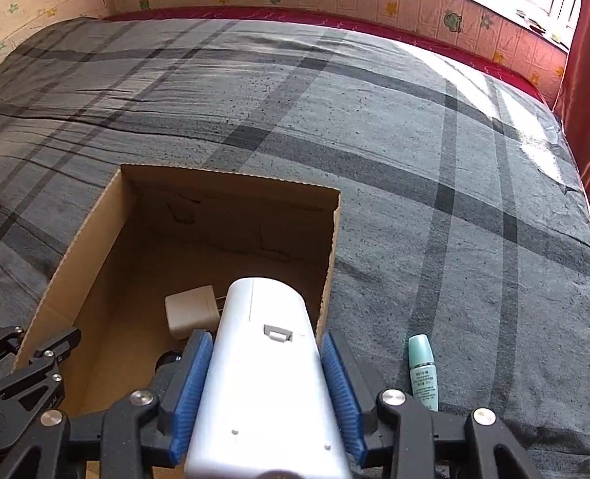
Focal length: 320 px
* **the pale green tube @ [422, 371] to the white remote @ [268, 386] straight line:** 225 mm
* **closer one (the white remote @ [268, 386], the box @ [222, 186]):** The white remote
* **farther item, the pale green tube @ [422, 371] vs the point at [283, 98]:** The point at [283, 98]
* **distance from camera to the point at [335, 100]:** 536 mm
